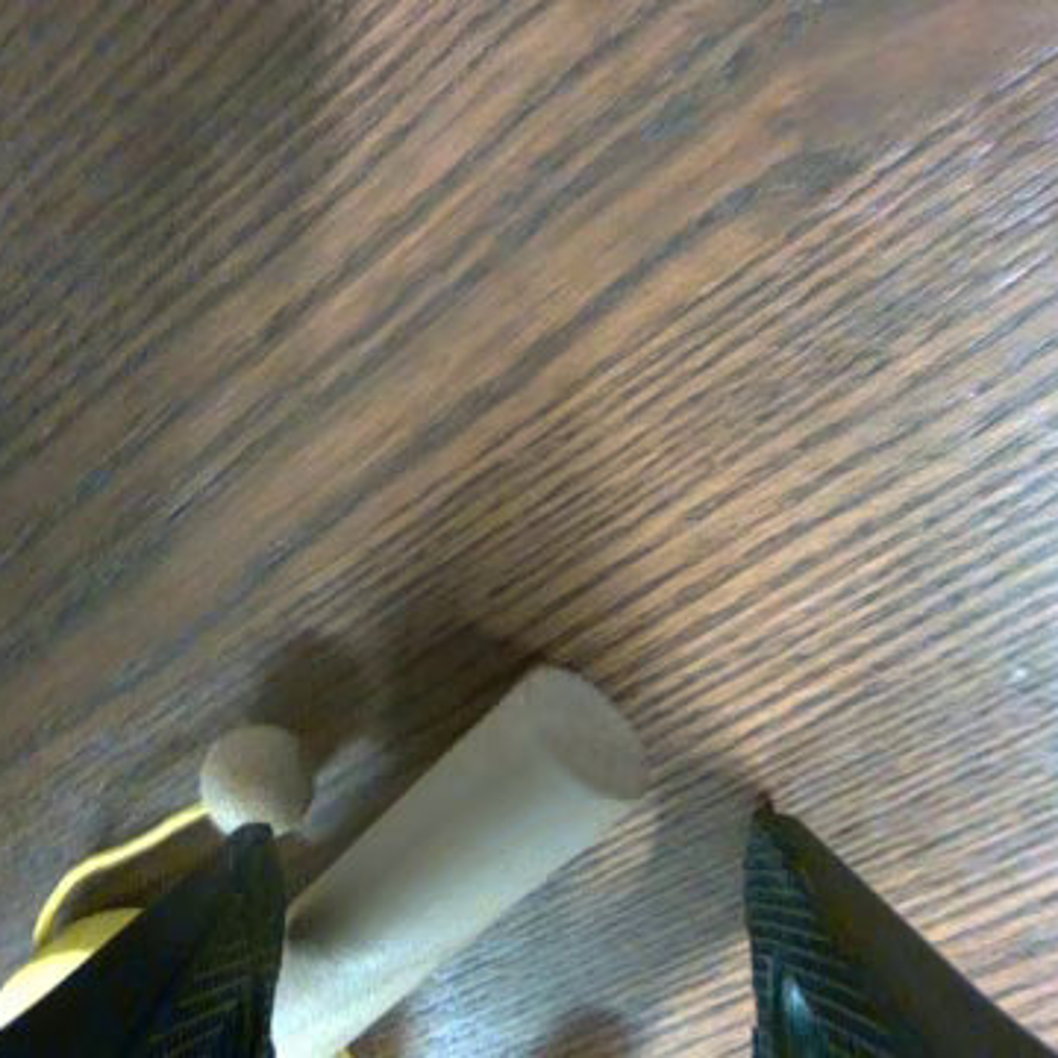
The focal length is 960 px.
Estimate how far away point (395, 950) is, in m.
0.09
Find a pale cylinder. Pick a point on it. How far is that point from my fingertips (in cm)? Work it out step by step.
Where the fingertips would meet: at (489, 875), depth ≈ 9.5 cm
Pale cylinder: at (515, 803), depth ≈ 8.3 cm
Forward = object depth − fingertip depth = 8.3 − 9.5 = -1.2 cm
Right of the fingertips ≈ 0.2 cm
Down from the fingertips ≈ -1.1 cm
Distance = √(forward² + right² + down²) = √((-1.2)² + 0.2² + (-1.1)²) = 1.6 cm
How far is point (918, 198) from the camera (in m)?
0.08
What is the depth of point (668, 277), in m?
0.09
